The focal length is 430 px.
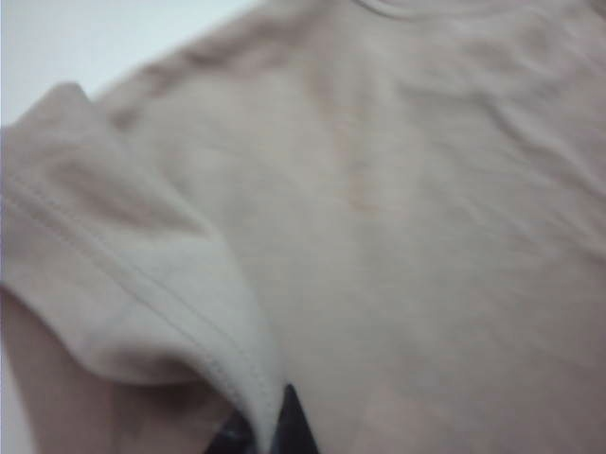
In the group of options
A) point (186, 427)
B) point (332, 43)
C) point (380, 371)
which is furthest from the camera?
point (332, 43)

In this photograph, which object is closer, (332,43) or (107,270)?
(107,270)

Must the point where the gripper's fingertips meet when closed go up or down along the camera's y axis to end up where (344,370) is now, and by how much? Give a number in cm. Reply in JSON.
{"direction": "down", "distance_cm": 2.2}

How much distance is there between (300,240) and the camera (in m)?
0.19

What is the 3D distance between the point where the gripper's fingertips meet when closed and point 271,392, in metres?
0.07

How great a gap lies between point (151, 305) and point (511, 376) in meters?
0.16

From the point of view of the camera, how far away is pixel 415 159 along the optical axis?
0.698ft

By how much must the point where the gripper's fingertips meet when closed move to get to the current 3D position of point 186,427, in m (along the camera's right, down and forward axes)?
(-0.037, 0.036, 0.065)

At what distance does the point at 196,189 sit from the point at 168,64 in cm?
6.1

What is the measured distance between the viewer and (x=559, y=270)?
8.44 inches

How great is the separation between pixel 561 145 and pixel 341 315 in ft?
0.51

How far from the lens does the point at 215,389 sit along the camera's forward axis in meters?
0.16

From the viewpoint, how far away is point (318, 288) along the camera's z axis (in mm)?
188

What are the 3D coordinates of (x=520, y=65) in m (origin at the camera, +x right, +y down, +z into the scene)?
(0.116, -0.090, 0.240)

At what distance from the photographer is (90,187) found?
17.5 centimetres

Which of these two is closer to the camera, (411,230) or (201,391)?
(201,391)

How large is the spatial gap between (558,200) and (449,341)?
0.321ft

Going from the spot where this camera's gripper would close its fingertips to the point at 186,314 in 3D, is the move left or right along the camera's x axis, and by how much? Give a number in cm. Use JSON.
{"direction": "left", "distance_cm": 3.8}

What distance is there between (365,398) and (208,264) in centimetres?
8.6

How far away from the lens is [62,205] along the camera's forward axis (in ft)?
0.56

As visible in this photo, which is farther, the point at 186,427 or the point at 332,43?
the point at 332,43

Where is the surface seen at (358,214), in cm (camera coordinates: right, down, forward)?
(2.2, -0.6, 19.9)

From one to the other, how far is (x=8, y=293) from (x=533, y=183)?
0.24 meters

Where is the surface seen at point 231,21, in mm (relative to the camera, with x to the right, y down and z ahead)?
(-38, -100, 209)

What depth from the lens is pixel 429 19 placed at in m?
0.23

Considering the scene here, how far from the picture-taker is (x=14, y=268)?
0.16 m

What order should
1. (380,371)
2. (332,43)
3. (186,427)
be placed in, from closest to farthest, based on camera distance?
(186,427) → (380,371) → (332,43)
